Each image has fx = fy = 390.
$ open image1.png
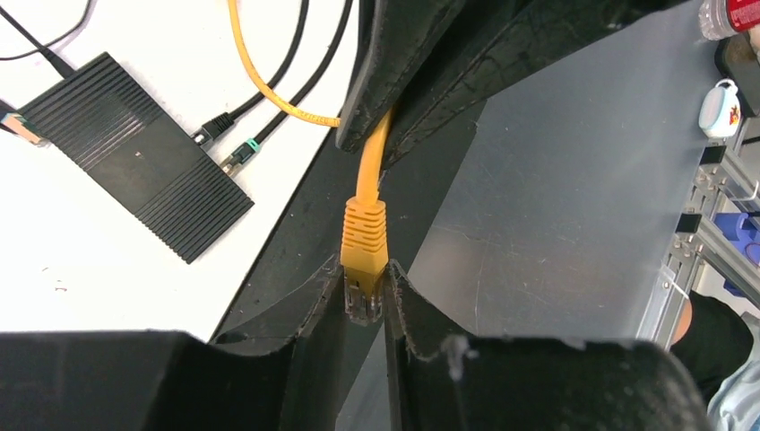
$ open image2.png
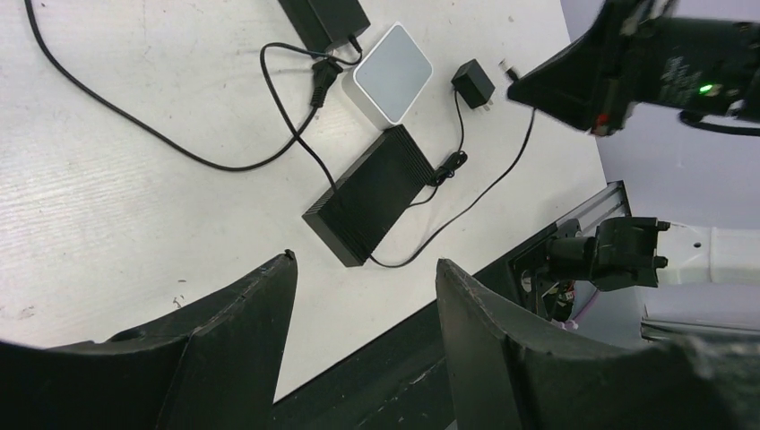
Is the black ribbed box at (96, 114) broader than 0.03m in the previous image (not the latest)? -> Yes.
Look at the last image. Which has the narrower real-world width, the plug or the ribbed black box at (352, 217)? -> The plug.
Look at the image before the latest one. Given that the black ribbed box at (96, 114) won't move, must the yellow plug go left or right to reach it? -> Left.
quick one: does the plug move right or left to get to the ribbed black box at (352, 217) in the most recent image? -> Left.
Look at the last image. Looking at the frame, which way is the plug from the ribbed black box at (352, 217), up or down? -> Up.
